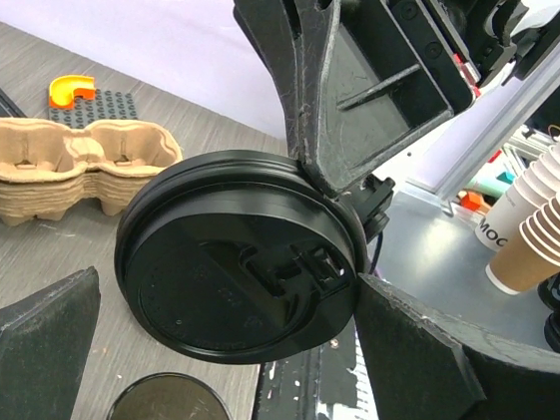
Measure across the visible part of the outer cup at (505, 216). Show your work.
Actual span ≈ 10.5 cm
Edges: (482, 242), (524, 197)
Span in the image = √((524 − 482)² + (242 − 197)²) = 62 px
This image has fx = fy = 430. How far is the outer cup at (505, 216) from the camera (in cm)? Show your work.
Depth = focal length × actual span ÷ span in the image = 430 × 10.5 ÷ 62 = 72.8 cm
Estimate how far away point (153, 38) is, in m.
0.726
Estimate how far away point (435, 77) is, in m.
0.170
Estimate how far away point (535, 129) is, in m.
1.264
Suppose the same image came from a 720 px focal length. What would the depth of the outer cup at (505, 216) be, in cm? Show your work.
Depth = focal length × actual span ÷ span in the image = 720 × 10.5 ÷ 62 = 121.9 cm
